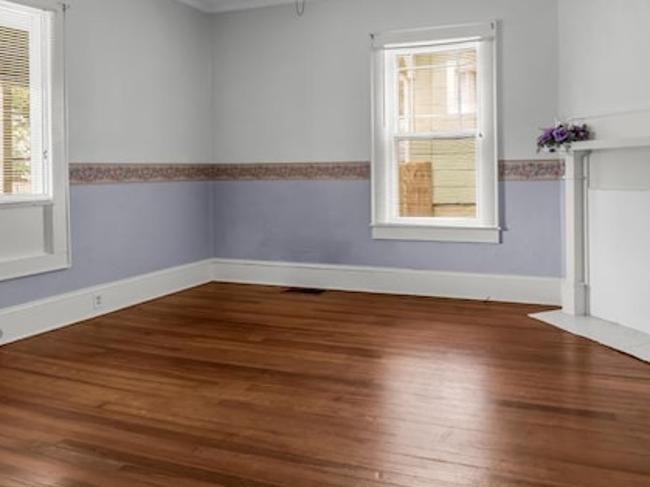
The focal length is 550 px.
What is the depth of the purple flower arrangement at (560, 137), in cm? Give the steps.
Endpoints: (536, 144), (588, 125)
Actual span ≈ 40.9 cm
Apparent span = √((588 − 536)² + (144 − 125)²) = 55 px
Depth = focal length × actual span / apparent span = 550 × 40.9 / 55 = 409.0 cm
